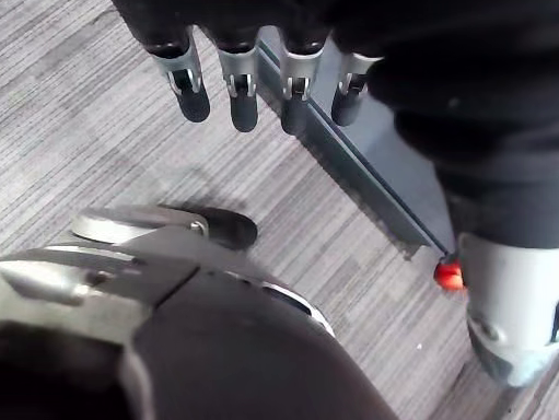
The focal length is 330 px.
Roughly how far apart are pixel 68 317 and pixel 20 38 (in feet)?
1.93

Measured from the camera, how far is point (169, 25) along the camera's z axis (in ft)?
0.29

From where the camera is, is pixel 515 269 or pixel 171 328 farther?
pixel 171 328

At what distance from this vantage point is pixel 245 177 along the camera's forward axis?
1.960 ft

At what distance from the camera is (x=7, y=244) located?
1.656 ft

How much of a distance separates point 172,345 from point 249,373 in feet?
0.10

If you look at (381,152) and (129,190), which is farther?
(129,190)

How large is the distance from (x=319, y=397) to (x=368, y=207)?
56.9 cm

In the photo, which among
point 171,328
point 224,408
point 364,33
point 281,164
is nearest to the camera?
point 364,33

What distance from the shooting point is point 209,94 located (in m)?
0.59

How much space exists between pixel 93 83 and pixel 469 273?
0.61 meters

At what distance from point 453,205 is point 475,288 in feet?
0.10

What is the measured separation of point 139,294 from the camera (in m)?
0.14

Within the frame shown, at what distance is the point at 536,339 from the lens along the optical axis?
0.10 metres

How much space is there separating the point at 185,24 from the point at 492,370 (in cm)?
14.6

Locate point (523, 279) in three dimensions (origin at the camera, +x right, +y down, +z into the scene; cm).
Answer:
(6.0, 1.7, 8.2)

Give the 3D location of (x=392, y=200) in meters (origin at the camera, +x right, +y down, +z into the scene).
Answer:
(0.173, -0.015, 0.509)

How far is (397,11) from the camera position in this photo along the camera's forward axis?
0.176 feet

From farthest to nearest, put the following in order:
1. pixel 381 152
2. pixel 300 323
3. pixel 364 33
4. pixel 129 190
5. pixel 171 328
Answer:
pixel 129 190, pixel 381 152, pixel 300 323, pixel 171 328, pixel 364 33

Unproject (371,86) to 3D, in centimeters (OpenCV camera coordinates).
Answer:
(2.0, -2.7, 7.3)

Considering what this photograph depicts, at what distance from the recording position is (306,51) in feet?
0.40

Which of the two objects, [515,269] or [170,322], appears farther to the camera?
[170,322]

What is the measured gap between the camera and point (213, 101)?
588 millimetres
